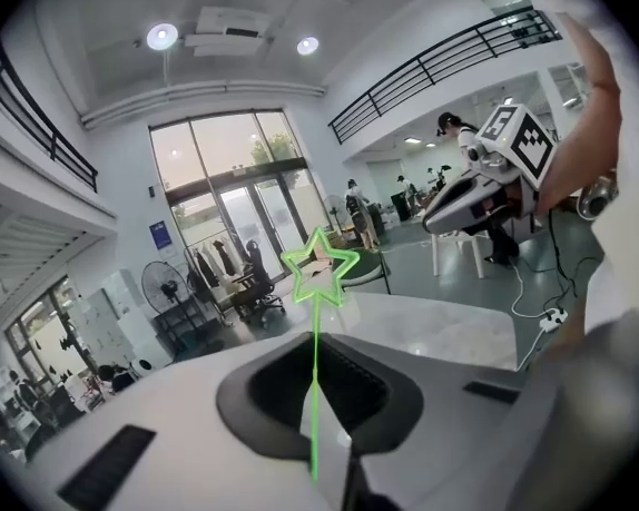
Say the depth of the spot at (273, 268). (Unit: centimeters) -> ~383.8 centimeters
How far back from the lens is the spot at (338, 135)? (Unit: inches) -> ~179.9 inches
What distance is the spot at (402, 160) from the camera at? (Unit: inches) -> ~229.4 inches
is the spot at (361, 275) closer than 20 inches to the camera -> no
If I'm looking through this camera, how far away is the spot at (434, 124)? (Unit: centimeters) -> ~328.5 centimeters
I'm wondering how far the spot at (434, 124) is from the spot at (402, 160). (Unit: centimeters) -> ~256.9 centimeters
